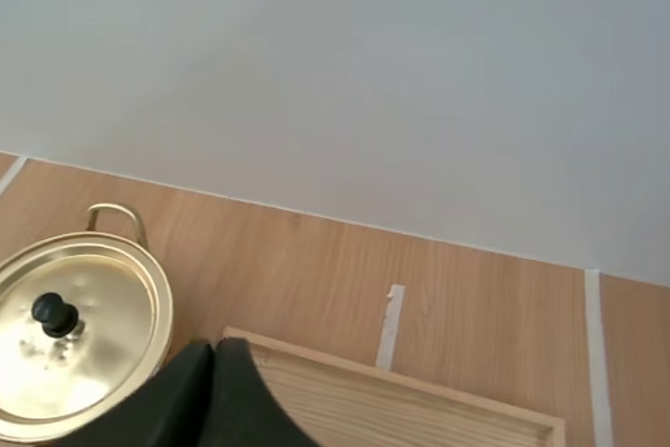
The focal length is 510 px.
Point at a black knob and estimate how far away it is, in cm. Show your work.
Location: (57, 317)
Edges: (38, 298), (71, 331)
Size in pixels = sqrt((71 - 38)^2 + (331 - 298)^2) = 47 px
Real size ≈ 3.4 cm
Depth = focal length * real size / size in pixels = 510 * 3.4 / 47 = 36.9 cm
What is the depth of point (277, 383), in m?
0.401
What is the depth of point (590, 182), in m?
0.375
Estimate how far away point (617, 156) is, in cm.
35.1
